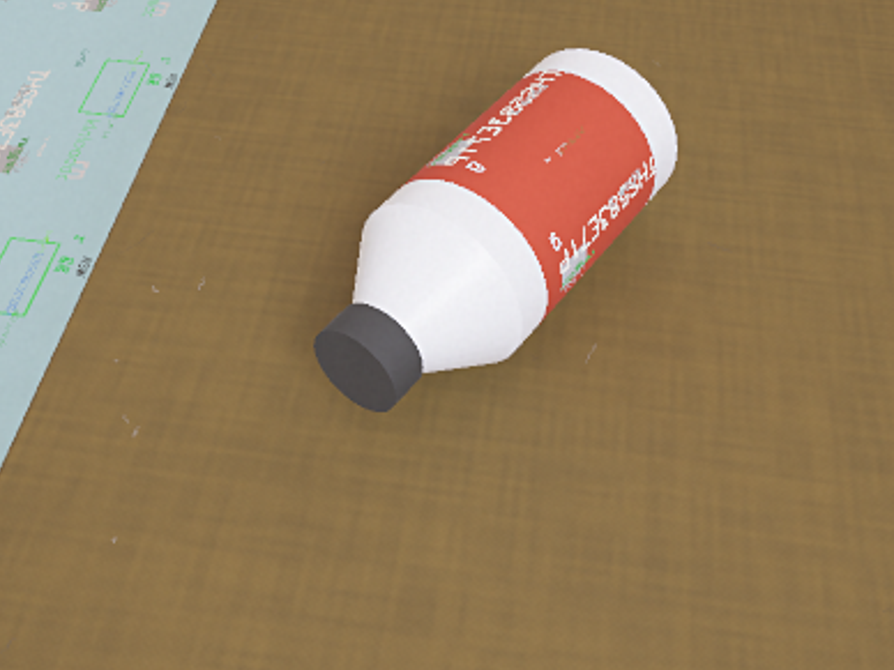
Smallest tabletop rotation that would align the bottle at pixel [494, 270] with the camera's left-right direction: 54°
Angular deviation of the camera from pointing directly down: 40°
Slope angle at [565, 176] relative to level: 34°
